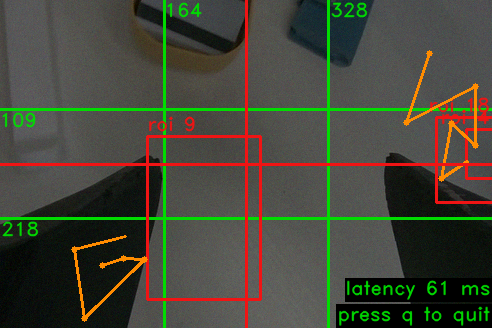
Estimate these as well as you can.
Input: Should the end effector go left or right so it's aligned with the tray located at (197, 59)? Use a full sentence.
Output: Relative to the end effector, the tray located at (197, 59) falls on the left.
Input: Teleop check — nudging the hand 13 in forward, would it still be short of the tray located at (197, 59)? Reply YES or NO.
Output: NO
